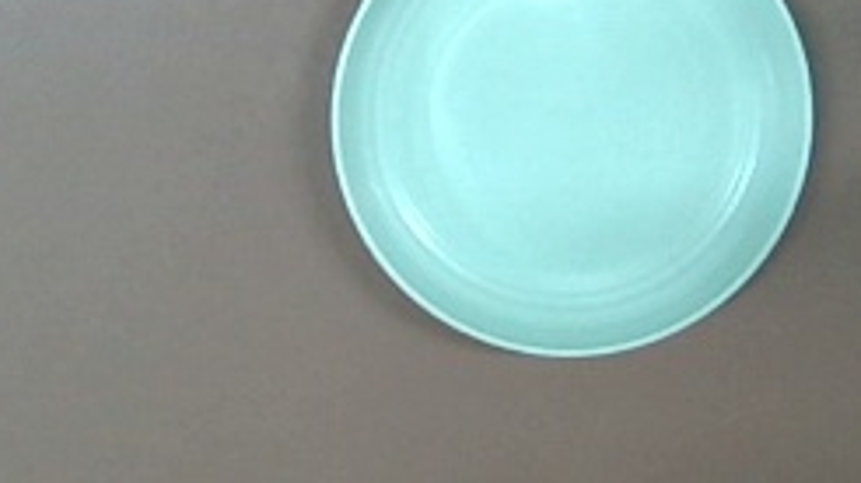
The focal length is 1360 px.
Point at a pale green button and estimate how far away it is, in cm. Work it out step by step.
Location: (572, 78)
Edges: (334, 119), (810, 119)
Size in the image = 810 - 334 = 476 px
Physical size ≈ 18.6 cm
Depth = focal length · physical size / size in the image = 1360 · 18.6 / 476 = 53.1 cm
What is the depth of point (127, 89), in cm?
55.0
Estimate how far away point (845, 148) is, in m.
0.544
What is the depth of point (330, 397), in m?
0.566
